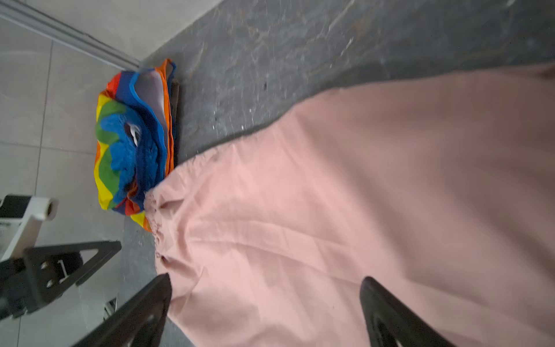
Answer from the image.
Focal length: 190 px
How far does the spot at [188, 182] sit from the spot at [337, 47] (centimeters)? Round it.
27 cm
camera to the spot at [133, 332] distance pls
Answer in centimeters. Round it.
6 cm
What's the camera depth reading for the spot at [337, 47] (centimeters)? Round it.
22 cm
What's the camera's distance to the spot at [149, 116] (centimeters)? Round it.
39 cm
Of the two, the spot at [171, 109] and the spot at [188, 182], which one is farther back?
The spot at [171, 109]
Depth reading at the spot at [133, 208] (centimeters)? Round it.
40 cm
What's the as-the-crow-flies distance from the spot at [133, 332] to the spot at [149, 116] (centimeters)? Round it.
41 cm
